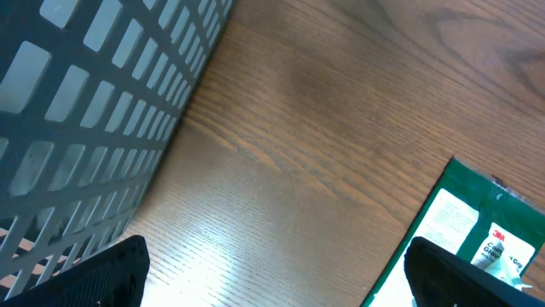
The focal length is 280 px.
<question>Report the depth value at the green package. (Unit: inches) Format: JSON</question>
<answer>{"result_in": 12.7}</answer>
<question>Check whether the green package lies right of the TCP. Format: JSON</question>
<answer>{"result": true}</answer>
